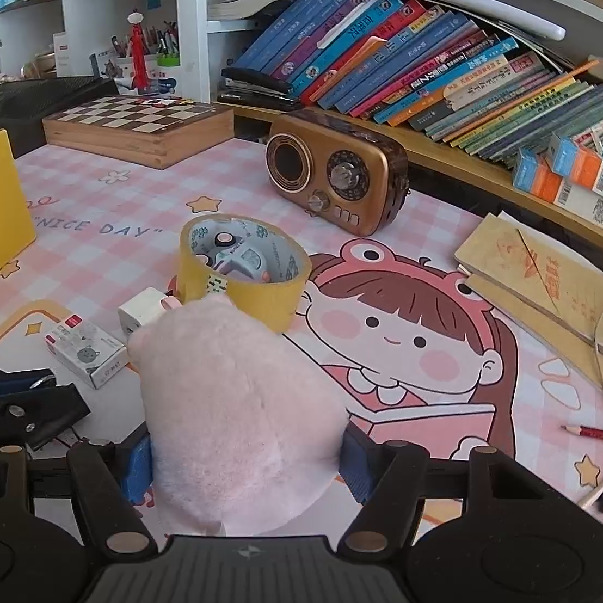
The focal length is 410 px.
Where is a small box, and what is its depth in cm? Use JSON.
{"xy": [81, 345], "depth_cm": 24.5}
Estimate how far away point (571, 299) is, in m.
0.289
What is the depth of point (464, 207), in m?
0.443
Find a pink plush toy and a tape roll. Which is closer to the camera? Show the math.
Pink plush toy: at (245, 422), depth ≈ 11.1 cm
Tape roll: at (272, 301), depth ≈ 24.1 cm
Comparison: 11.1 < 24.1
Closer to the camera: pink plush toy
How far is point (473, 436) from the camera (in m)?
0.214
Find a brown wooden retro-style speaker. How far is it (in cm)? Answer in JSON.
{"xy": [344, 171], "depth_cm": 31.7}
